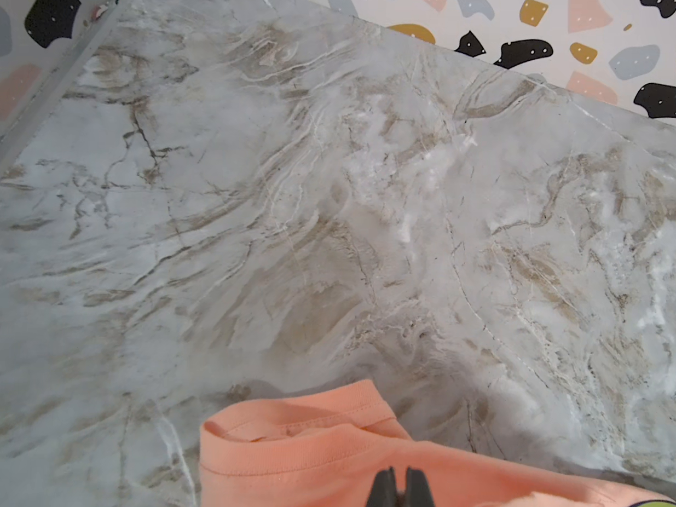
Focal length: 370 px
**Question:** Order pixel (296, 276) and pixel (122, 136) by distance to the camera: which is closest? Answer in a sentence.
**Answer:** Pixel (296, 276) is closest.

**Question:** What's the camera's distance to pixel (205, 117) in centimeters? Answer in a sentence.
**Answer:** Its depth is about 30.6 cm.

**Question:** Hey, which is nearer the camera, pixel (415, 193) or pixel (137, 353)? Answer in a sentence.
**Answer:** It looks like pixel (137, 353) is nearer.

